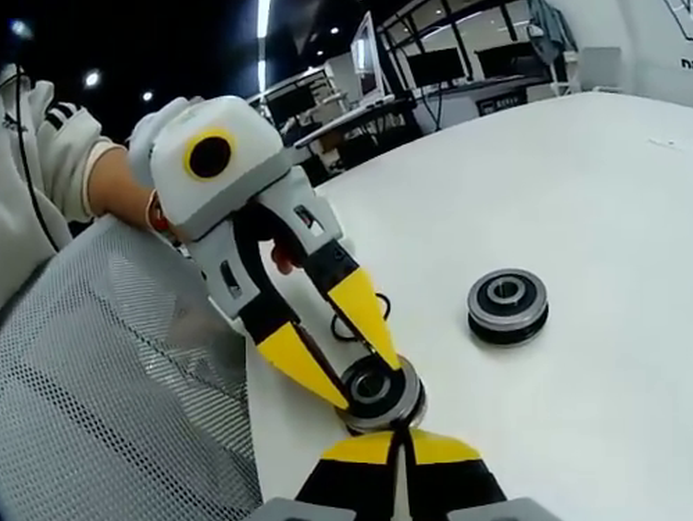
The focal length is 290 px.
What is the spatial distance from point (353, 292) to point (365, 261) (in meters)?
0.12

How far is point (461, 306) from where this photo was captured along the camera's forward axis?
0.530 ft

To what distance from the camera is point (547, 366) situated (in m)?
0.10

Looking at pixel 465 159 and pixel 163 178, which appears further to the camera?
pixel 465 159

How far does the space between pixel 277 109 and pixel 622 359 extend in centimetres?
391.1

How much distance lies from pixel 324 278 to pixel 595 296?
14.6cm

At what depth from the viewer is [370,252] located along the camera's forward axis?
0.27 m

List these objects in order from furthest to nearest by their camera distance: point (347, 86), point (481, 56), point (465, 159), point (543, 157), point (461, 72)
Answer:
point (347, 86)
point (481, 56)
point (461, 72)
point (465, 159)
point (543, 157)

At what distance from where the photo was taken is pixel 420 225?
26.7 cm

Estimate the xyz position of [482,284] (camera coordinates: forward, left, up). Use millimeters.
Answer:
(142, -71, -11)

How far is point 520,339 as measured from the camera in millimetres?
117

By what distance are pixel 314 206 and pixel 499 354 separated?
4.87 inches

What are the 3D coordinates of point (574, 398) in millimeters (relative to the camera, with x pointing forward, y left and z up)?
(85, -93, -56)

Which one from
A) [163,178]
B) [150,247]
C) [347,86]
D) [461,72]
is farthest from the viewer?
[347,86]

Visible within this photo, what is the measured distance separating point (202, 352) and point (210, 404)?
0.165 ft

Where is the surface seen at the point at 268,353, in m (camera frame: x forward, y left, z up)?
(0.128, 0.037, -0.042)

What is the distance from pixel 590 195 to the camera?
0.19 metres

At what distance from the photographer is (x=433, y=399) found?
121 millimetres

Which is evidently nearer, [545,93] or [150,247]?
[150,247]

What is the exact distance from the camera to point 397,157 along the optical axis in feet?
1.73

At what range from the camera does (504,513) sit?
0.04 metres

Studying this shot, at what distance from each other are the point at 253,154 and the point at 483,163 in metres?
0.30
